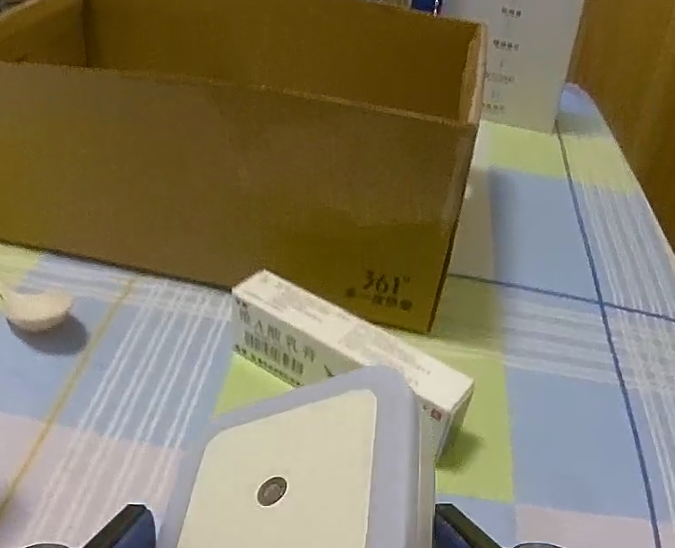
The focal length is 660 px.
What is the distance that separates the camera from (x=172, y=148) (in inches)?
13.57

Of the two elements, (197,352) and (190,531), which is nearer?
(190,531)

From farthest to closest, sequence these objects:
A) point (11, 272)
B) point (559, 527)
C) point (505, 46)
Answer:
1. point (505, 46)
2. point (11, 272)
3. point (559, 527)

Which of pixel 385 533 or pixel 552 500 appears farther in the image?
pixel 552 500

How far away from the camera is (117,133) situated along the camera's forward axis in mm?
345

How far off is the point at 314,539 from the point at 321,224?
0.255 m

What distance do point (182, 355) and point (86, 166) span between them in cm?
12.3

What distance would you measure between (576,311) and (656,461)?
0.408 ft

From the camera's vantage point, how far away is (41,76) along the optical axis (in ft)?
1.089

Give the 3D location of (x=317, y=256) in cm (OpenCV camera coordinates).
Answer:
(-1.1, -1.0, 36.8)

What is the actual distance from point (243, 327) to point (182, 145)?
101 millimetres

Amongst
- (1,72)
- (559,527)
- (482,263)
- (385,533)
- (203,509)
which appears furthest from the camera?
(482,263)

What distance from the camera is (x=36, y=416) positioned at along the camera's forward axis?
29.8 centimetres

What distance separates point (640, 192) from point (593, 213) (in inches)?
3.44

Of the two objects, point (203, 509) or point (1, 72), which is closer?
point (203, 509)

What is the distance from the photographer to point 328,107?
315 mm

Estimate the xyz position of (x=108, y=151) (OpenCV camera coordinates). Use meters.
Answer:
(-0.125, -0.070, 0.353)

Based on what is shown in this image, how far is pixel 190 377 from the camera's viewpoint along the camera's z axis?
0.335 m

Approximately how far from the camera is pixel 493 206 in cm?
51.4

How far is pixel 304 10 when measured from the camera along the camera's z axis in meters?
0.494

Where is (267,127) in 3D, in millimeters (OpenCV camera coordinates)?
(-34, -73, 328)

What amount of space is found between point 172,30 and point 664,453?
1.556 ft

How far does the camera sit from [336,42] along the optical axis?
19.87 inches
